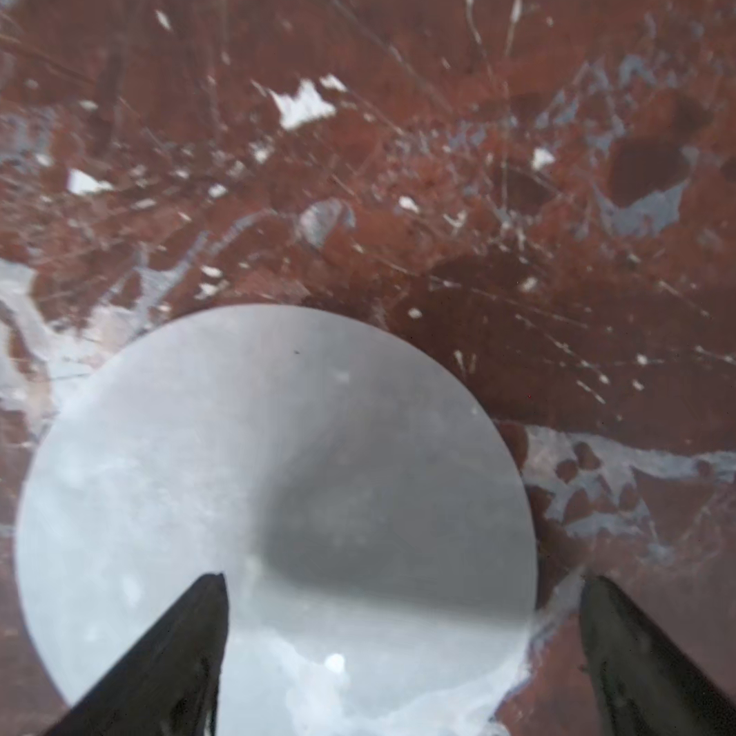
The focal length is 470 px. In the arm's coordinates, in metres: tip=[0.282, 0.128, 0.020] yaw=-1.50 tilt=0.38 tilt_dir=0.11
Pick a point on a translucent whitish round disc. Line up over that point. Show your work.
Translucent whitish round disc: pixel (255, 472)
Going straight down, the gripper lands at: (403, 555)
Gap right in the image ≈ -0.035 m
Gap up in the image ≈ 0.019 m
Image right, in the arm's axes = (cos(yaw), sin(yaw)) = (cos(-1.50), sin(-1.50)) = (0.071, -0.997)
Image up, in the arm's axes = (-sin(yaw), cos(yaw)) = (0.997, 0.071)
Move = gap right × image right + gap up × image up = -0.035 × (0.071, -0.997) + 0.019 × (0.997, 0.071) = (0.016, 0.036) m
New position = tip + move = (0.282, 0.128) + (0.016, 0.036) = (0.298, 0.164) m
Length of the move = √(0.016² + 0.036²) = 0.039 m
Already lined up (within 0.02 m)? 0.039 ≥ 0.02, so no
